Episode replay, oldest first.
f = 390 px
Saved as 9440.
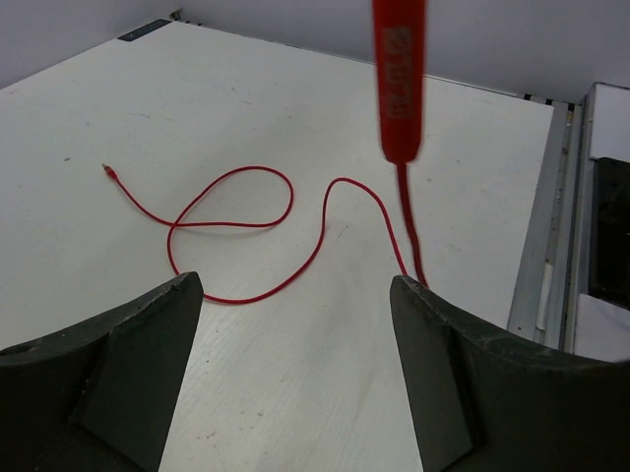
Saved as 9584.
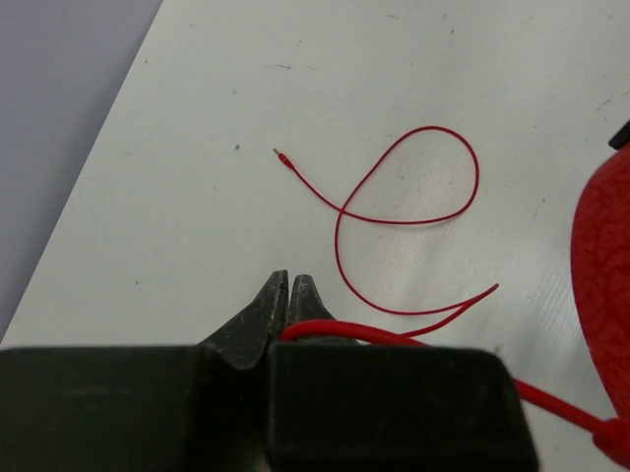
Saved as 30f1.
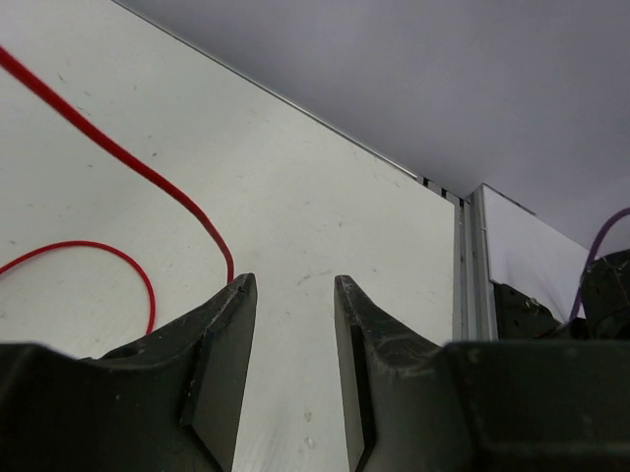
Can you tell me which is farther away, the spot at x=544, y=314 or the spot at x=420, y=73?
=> the spot at x=420, y=73
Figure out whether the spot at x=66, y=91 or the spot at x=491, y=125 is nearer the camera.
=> the spot at x=66, y=91
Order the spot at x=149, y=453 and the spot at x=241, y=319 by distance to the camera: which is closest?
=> the spot at x=149, y=453
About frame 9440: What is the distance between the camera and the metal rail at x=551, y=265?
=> approx. 13.9 inches
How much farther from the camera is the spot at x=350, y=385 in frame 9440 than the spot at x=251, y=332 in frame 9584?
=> 7.2 inches
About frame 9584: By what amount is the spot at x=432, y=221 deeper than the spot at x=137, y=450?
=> approx. 13.6 inches
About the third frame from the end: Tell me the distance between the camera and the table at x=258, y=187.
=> approx. 16.0 inches
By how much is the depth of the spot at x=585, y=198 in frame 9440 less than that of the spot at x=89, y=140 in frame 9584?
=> 5.4 inches
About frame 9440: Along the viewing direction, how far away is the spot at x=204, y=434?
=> approx. 9.8 inches
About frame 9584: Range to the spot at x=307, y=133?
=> approx. 17.3 inches
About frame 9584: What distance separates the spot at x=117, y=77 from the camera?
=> approx. 21.1 inches
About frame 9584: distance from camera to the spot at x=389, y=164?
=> approx. 15.9 inches
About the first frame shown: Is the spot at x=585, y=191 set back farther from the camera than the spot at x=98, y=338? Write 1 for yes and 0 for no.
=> 1
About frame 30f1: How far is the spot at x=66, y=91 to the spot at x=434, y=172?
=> approx. 17.3 inches
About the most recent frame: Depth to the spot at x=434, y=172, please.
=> approx. 21.2 inches
